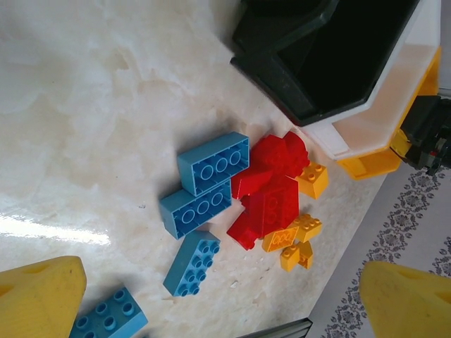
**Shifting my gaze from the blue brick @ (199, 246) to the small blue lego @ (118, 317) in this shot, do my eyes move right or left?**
Left.

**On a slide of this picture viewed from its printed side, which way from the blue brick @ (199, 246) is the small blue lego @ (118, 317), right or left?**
Left.

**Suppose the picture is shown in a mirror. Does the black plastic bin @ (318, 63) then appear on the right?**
No.

